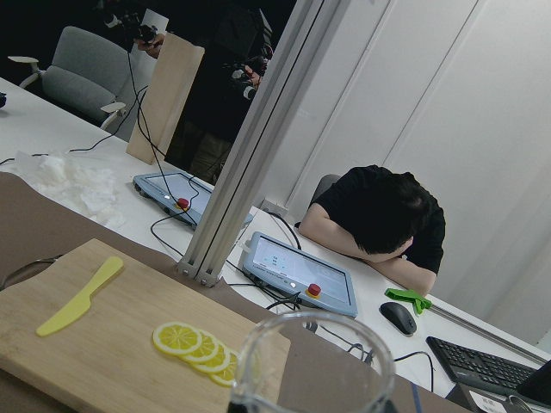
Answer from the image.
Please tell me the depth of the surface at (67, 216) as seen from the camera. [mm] around 649 mm
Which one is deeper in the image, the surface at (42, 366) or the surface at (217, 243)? the surface at (217, 243)
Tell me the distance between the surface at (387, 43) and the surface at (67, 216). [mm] around 2080 mm
